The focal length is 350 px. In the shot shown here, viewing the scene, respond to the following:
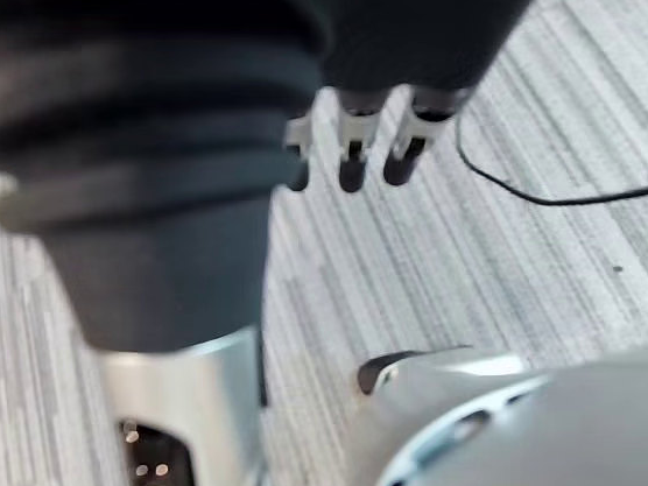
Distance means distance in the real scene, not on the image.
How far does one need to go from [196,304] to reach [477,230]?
575mm

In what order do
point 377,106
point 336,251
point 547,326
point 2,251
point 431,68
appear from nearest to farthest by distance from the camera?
point 431,68 < point 377,106 < point 547,326 < point 336,251 < point 2,251

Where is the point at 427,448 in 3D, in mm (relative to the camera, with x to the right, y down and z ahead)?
(57, 113, 189)

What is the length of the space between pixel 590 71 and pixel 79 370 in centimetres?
112.0

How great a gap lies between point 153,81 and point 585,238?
618mm

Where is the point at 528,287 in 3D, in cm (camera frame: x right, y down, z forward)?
(29.4, 6.5, 52.7)

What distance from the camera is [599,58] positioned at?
0.580 metres

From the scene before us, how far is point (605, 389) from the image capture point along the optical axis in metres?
0.170

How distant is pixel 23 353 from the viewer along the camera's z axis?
80.6cm

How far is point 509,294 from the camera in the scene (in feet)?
1.744

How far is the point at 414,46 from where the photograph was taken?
0.066 m

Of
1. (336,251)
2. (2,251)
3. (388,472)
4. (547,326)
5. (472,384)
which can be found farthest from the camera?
(2,251)

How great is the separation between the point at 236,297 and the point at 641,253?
62.2 centimetres

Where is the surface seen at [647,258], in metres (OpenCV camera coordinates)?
(0.430, 0.022, 0.496)

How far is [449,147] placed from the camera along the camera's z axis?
2.030 feet

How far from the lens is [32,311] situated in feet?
2.722

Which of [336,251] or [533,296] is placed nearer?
[533,296]

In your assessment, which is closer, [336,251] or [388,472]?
[388,472]

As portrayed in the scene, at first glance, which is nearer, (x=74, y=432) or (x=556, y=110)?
(x=556, y=110)

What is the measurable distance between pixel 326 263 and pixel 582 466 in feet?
1.648

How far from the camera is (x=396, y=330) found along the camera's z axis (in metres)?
0.562

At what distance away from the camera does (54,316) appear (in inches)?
31.65
